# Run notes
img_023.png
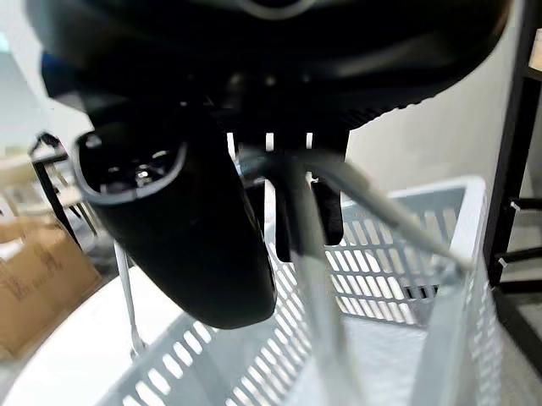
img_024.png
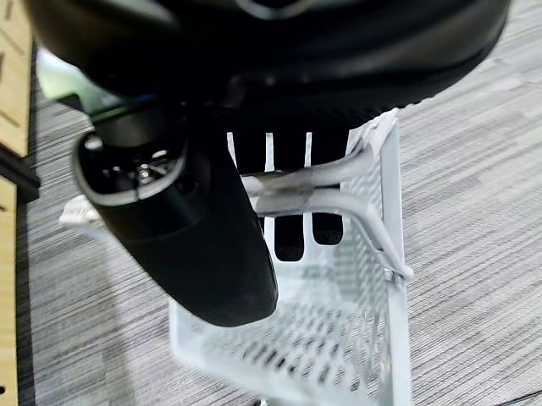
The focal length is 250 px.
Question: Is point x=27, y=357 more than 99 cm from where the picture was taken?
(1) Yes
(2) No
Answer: (2) No

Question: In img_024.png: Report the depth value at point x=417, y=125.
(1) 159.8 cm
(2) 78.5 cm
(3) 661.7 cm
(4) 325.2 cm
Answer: (2) 78.5 cm

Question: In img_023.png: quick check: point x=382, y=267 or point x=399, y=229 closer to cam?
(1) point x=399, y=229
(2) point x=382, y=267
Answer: (1) point x=399, y=229

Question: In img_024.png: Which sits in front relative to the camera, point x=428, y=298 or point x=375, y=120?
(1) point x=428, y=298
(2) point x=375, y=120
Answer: (2) point x=375, y=120

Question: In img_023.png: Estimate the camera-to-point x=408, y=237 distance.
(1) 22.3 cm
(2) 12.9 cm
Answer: (2) 12.9 cm

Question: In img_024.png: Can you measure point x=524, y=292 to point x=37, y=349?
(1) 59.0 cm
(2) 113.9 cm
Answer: (2) 113.9 cm

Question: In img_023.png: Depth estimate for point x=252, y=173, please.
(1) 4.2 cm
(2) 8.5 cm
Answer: (2) 8.5 cm

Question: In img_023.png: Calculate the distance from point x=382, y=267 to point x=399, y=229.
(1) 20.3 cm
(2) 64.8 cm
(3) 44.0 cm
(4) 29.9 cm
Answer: (1) 20.3 cm

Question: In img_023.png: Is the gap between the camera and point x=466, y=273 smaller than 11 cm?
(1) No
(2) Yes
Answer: (1) No

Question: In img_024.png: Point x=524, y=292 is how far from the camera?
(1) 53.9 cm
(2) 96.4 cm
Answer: (1) 53.9 cm

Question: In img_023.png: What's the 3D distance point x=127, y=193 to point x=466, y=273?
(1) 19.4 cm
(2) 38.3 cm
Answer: (1) 19.4 cm

